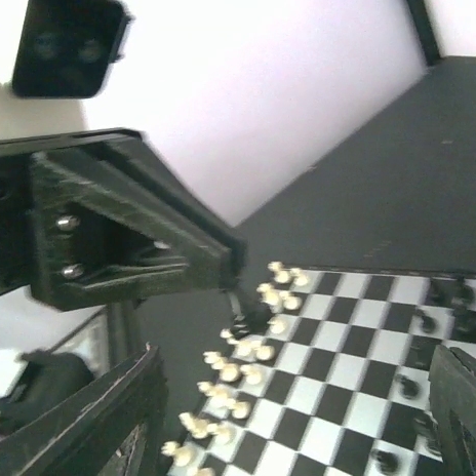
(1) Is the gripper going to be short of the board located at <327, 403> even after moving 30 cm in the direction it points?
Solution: nope
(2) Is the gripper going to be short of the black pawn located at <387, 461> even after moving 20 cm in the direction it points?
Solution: nope
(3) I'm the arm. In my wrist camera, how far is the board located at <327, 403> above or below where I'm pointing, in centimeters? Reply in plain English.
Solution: Jog 22.1 cm down.
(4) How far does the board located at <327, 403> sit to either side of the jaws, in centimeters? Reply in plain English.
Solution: Just about 3.1 cm to the right.
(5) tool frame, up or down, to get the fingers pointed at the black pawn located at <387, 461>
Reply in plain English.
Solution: You'd move down.
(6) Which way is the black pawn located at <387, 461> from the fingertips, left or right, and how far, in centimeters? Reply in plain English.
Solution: Maybe 6.9 cm to the right.
